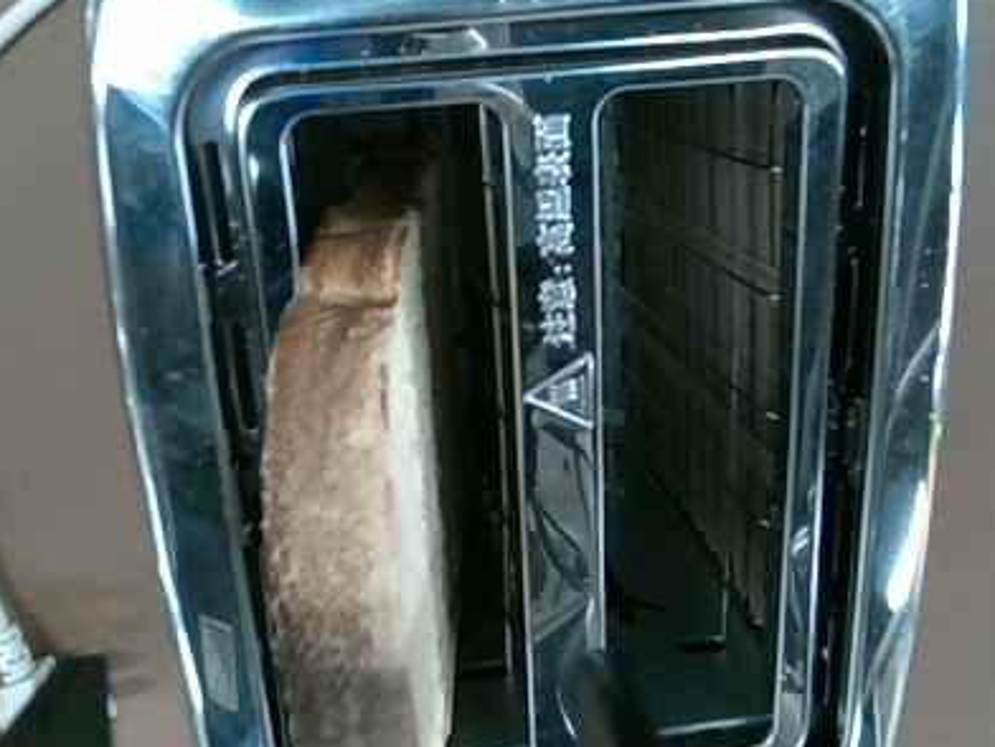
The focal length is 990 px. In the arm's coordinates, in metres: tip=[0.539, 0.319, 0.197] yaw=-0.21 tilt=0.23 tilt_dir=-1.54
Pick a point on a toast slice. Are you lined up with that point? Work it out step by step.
Toast slice: pixel (361, 534)
Spot straight below the gripper: (347, 690)
Offset right in the picture ≈ 0.003 m
Offset up in the picture ≈ 0.038 m
Picture right, in the arm's axes = (cos(yaw), sin(yaw)) = (cos(-0.21), sin(-0.21)) = (0.978, -0.208)
Picture up, in the arm's axes = (-sin(yaw), cos(yaw)) = (0.208, 0.978)
Move = offset right × picture right + offset up × picture up = 0.003 × (0.978, -0.208) + 0.038 × (0.208, 0.978) = (0.011, 0.037) m
Goal = tip + move = (0.539, 0.319) + (0.011, 0.037) = (0.550, 0.356) m
Length of the move = √(0.011² + 0.037²) = 0.039 m
Lined up (within 0.02 m)? 0.039 ≥ 0.02, so no
